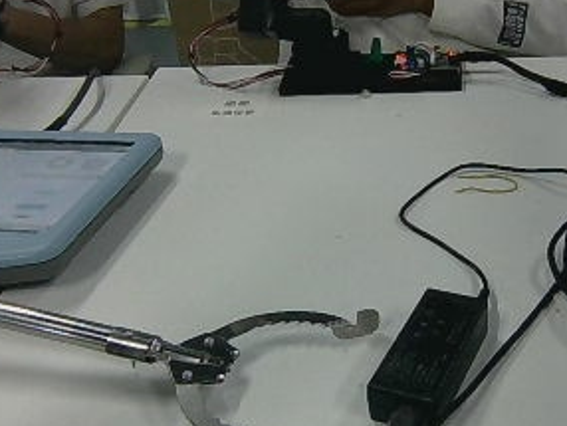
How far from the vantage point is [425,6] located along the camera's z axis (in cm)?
119.3

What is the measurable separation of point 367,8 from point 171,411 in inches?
27.87

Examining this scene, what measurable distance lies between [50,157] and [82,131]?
12.2 cm

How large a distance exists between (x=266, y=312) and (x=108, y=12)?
825 mm

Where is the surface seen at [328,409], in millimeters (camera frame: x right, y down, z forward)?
(28, 125, 584)

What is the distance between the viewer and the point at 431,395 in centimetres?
54.0

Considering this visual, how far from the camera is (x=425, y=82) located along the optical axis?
0.977 meters

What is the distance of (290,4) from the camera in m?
1.012

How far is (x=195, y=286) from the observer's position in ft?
2.352

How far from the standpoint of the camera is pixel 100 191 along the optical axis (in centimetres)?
79.2

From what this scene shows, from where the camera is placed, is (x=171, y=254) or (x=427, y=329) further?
(x=171, y=254)

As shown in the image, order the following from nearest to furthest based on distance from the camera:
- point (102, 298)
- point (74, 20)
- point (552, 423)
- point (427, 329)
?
point (552, 423) → point (427, 329) → point (102, 298) → point (74, 20)

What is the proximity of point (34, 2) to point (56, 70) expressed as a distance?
0.333 ft

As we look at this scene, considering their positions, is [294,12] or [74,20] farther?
[74,20]

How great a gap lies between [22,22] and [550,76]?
2.207 feet

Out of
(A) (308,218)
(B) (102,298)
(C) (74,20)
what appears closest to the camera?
(B) (102,298)

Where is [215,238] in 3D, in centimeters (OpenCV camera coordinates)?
(-5.6, 2.1, 77.3)

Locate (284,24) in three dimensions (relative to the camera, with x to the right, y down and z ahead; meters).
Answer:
(0.002, -0.202, 0.997)

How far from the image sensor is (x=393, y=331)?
0.641 metres

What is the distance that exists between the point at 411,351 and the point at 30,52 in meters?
0.849

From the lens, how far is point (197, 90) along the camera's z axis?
104.5 centimetres

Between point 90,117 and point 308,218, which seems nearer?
point 308,218

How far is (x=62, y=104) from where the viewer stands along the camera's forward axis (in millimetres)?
1037
